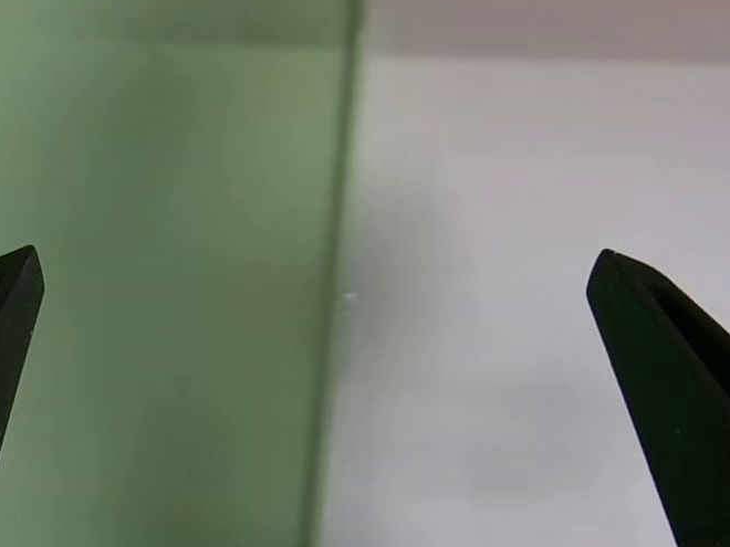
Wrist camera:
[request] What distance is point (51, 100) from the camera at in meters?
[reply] Approximately 0.260 metres.
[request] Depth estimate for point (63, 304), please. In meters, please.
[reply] Approximately 0.244 metres.
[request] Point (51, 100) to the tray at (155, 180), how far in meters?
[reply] Approximately 0.053 metres.
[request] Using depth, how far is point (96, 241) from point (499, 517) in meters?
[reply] Approximately 0.167 metres.
